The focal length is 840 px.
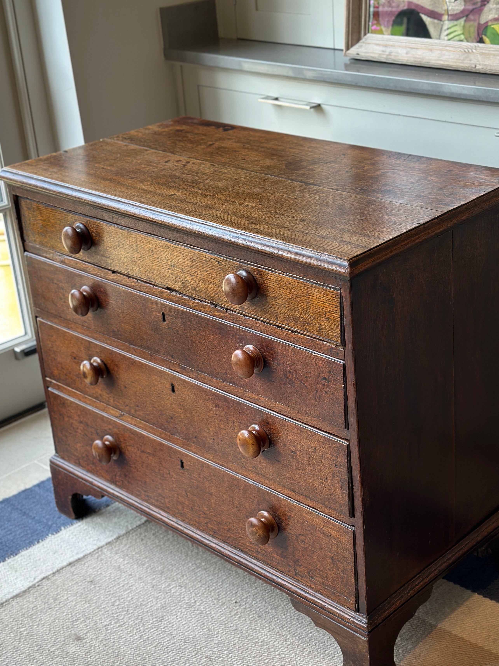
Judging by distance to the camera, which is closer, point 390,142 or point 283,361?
point 283,361

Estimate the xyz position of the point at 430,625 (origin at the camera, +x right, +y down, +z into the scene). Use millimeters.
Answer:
(363, 588, 1678)

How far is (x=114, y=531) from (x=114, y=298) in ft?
2.18

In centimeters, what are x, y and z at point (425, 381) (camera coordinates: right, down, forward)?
(30, 8, 144)

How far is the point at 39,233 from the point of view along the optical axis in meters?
1.79

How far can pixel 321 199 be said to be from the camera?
1459 mm

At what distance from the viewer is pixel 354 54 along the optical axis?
2097 mm

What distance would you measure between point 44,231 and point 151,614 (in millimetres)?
845

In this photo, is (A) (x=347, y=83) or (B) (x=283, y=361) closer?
(B) (x=283, y=361)

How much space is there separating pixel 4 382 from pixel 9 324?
176mm

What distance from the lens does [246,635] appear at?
170cm

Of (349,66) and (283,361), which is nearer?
(283,361)

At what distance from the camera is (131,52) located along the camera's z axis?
2.38 m

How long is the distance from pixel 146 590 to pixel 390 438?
2.46ft

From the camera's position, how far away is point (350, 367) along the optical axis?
4.26 feet

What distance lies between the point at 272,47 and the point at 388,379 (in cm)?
136

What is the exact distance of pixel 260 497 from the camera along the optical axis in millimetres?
1570

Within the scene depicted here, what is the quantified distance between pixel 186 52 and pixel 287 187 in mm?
1031

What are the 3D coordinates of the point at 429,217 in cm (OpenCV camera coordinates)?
(28, -18, 132)

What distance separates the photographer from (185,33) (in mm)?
2462

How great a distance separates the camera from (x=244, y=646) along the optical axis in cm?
167
